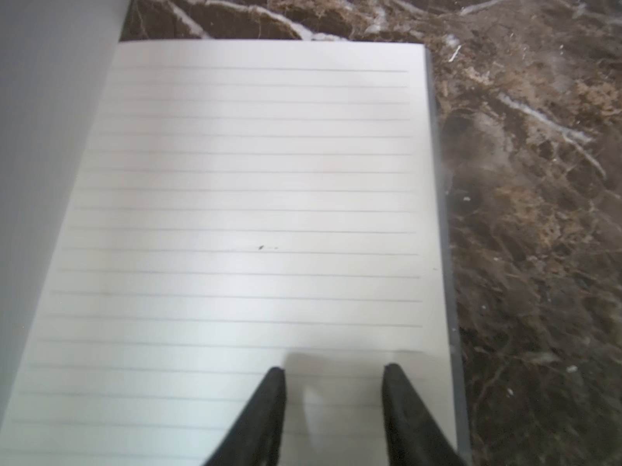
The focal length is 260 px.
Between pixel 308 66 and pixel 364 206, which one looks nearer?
pixel 364 206

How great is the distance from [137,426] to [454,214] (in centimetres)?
15.3

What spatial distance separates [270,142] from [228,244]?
0.050 m

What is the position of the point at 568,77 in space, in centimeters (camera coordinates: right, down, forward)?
(13.5, -7.6, 12.4)

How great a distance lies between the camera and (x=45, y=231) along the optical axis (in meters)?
0.134

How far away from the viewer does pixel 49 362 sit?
0.118m

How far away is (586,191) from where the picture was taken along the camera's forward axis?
10.9cm

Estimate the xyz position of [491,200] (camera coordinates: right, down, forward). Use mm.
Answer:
(83, -14, 113)

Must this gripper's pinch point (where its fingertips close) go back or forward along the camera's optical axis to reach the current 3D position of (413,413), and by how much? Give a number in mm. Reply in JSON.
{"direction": "back", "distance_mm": 27}

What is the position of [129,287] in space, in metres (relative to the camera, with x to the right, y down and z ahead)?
(-0.079, 0.022, 0.121)

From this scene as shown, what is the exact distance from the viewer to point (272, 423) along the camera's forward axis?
0.074 m

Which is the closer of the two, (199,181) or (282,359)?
(282,359)

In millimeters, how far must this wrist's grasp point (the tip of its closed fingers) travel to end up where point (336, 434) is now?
21

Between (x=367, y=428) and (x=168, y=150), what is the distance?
0.147m

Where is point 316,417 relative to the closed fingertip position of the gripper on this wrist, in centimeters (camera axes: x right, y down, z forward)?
(-0.7, 1.6, 0.6)

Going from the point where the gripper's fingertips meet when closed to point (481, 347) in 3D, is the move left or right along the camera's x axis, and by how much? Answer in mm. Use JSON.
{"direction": "right", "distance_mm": 59}

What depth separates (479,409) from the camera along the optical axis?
94 millimetres

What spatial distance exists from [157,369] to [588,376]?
0.170 metres

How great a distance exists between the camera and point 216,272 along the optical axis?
0.118m

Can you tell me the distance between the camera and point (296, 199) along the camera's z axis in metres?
0.121

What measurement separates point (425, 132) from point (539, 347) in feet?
0.327

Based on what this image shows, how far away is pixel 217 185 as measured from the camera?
12.8cm

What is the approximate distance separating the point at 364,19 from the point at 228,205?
125mm

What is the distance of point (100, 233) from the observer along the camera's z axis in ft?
0.426
